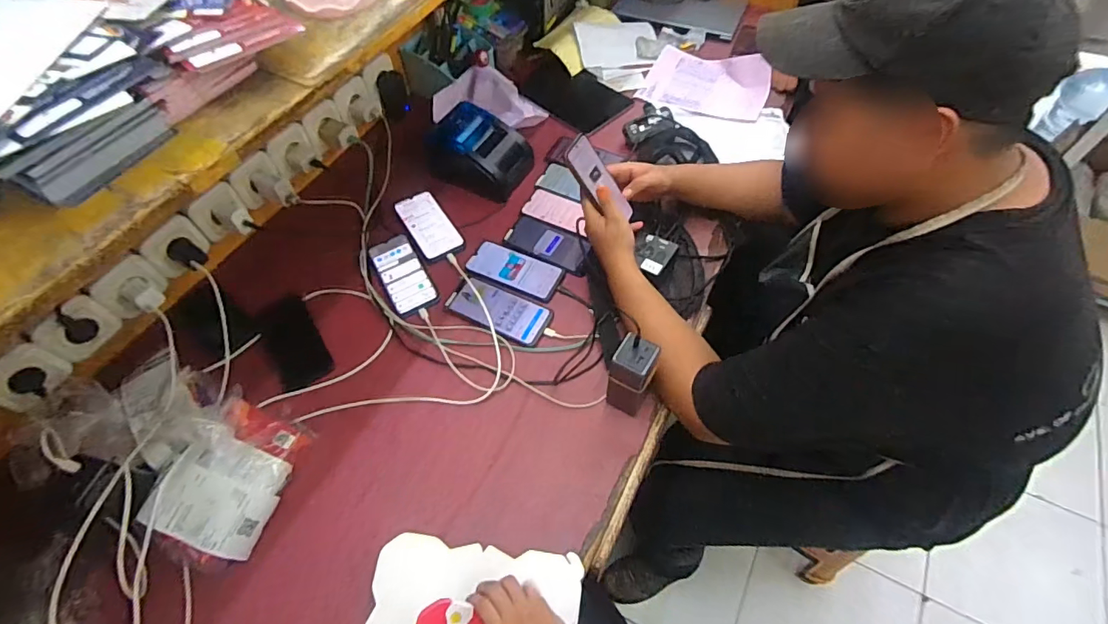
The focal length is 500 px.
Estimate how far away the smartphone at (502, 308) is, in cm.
80.5
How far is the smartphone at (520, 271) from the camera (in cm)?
85.0
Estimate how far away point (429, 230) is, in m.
0.903
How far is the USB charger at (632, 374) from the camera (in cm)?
66.4
